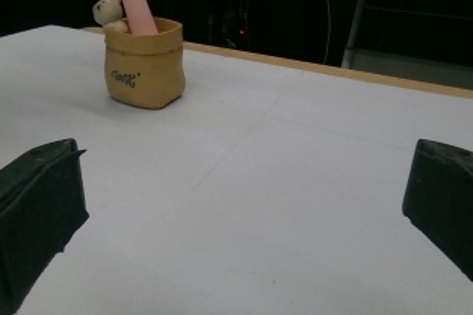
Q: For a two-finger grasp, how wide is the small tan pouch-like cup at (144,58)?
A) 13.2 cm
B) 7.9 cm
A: B)
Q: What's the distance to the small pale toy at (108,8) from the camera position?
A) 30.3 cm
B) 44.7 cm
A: A)
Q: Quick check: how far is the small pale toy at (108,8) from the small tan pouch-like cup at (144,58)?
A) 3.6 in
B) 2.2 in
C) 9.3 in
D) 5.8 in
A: B)
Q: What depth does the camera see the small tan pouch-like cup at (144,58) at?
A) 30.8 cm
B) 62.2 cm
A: A)
